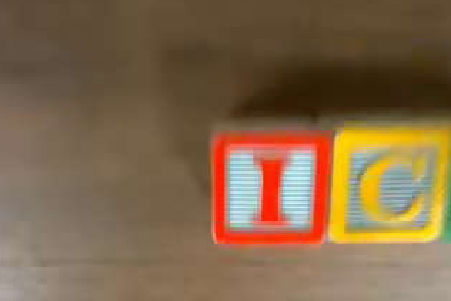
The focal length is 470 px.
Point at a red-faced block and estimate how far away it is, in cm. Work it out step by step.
Position in the image: (273, 166)
Edge pixels: (213, 187), (327, 187)
Apparent size = 327 - 213 = 114 px
Physical size ≈ 2.7 cm
Depth = focal length × physical size / apparent size = 470 × 2.7 / 114 = 11.1 cm
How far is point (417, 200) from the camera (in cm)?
11.2
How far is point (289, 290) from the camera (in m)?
0.153
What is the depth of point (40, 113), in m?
0.137
